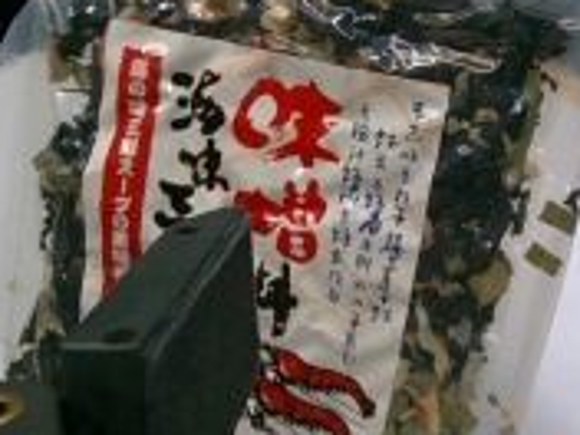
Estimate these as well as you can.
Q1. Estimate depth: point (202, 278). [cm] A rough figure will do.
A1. ~8 centimetres

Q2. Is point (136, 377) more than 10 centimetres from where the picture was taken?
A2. no

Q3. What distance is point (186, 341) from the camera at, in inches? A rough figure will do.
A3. ~3 inches

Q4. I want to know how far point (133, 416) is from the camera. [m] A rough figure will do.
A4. ~0.07 metres

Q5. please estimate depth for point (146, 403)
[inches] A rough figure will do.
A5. ~3 inches

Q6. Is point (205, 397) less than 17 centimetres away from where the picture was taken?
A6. yes

